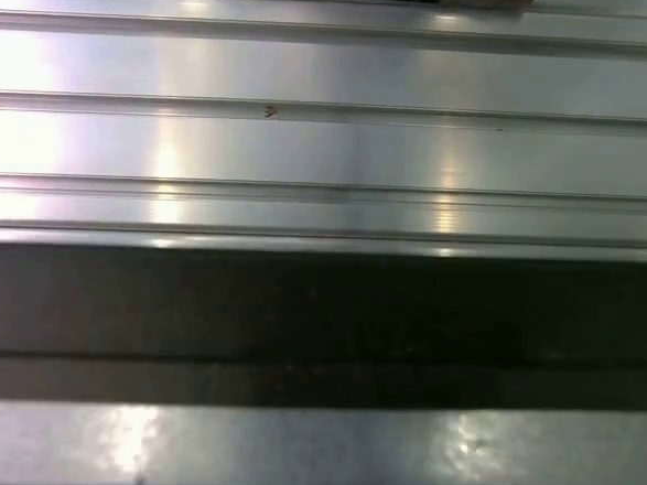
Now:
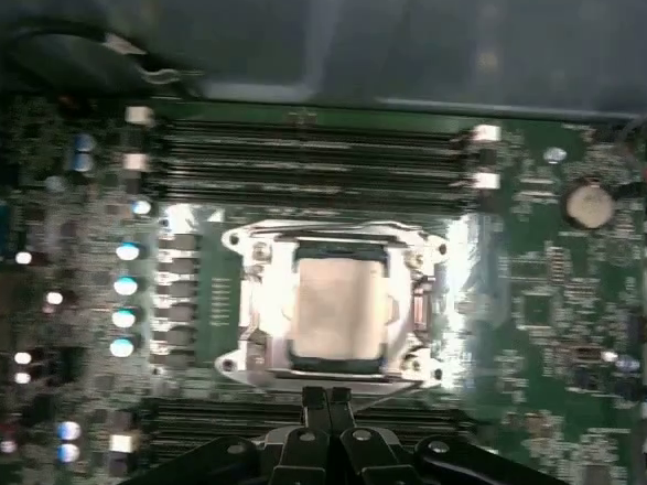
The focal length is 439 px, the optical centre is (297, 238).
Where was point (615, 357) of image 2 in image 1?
out of view
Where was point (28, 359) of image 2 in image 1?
out of view
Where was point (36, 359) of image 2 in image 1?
out of view
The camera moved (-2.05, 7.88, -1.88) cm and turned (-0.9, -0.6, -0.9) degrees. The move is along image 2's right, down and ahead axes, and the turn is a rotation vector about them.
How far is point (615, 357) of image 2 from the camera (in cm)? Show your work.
Same point in image 1: out of view, so can't triangulate
Depth: about 18.9 cm
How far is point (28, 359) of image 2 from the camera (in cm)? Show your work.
Same point in image 1: out of view, so can't triangulate
Depth: about 18.0 cm
